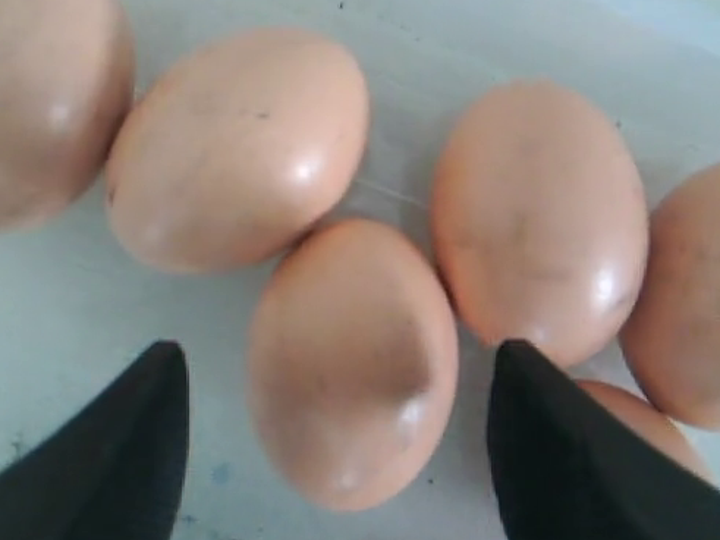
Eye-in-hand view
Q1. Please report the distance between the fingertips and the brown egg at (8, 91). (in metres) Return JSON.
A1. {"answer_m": 0.078}

